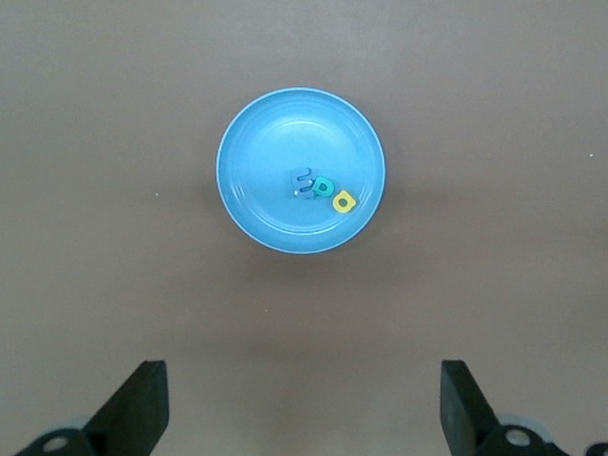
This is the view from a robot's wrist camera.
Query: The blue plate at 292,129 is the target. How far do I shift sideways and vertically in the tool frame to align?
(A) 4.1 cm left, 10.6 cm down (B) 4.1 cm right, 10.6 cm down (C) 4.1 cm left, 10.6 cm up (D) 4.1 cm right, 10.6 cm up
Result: C
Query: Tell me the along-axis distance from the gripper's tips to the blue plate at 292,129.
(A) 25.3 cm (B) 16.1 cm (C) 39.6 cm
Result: C
